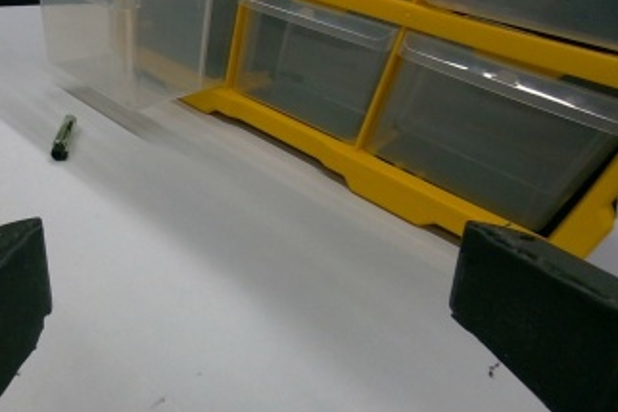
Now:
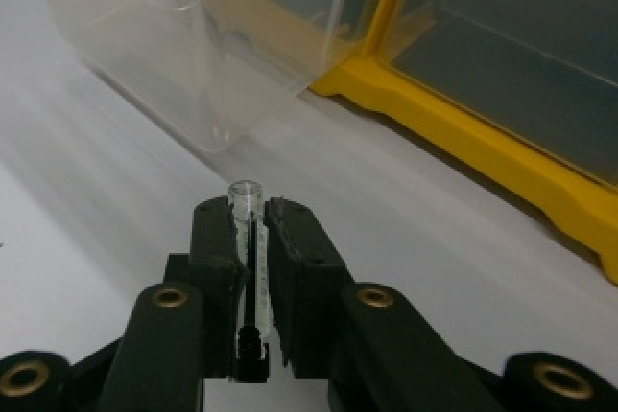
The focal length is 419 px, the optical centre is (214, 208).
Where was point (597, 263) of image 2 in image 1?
[344, 182]
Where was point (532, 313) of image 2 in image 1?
[307, 199]
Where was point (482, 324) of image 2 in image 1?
[279, 200]
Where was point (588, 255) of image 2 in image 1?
[339, 179]
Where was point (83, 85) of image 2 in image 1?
[56, 94]
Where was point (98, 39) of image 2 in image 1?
[74, 54]
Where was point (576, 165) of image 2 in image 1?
[327, 130]
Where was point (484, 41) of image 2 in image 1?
[279, 71]
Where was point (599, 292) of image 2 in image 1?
[345, 195]
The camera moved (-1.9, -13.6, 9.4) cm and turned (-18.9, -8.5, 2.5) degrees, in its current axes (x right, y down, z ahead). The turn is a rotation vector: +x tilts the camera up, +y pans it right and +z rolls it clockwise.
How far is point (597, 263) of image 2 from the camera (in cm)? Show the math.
In image 1: (344, 182)
Lens distortion: small
Without the rotation = (344, 182) rotated by (18.9, 8.5, -2.5) degrees = (427, 20)
Shift in y = 20 - 263 = -243 px
Pixels from centre = 20 - 208 = -188 px
Depth = (focal length * move down - pixels from centre * move ahead) / shift = (419 * (-13.6) - (-188) * 9.4) / (-243) = (-5698.4 - (-1767.2)) / (-243) = -3931.2 / (-243) = 16.2 cm
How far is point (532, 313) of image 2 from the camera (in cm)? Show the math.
In image 1: (307, 199)
Lens distortion: small
Without the rotation = (307, 199) rotated by (18.9, 8.5, -2.5) degrees = (381, 44)
Shift in y = 44 - 313 = -269 px
Pixels from centre = 44 - 208 = -164 px
Depth = (focal length * move down - pixels from centre * move ahead) / shift = (419 * (-13.6) - (-164) * 9.4) / (-269) = (-5698.4 - (-1541.6)) / (-269) = -4156.8 / (-269) = 15.5 cm
